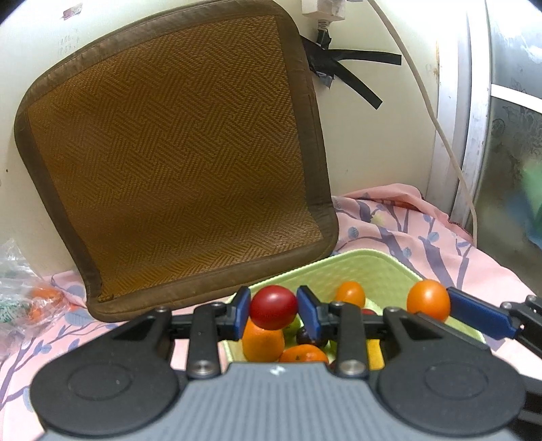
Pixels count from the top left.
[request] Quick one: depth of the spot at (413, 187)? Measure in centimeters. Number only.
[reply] 40.1
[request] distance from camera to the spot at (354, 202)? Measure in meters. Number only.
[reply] 0.357
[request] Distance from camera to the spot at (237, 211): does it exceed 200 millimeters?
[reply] Yep
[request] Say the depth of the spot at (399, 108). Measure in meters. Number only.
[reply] 0.341
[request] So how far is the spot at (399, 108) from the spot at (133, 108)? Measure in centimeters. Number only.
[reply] 38.3
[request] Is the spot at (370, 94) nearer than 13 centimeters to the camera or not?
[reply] Nope
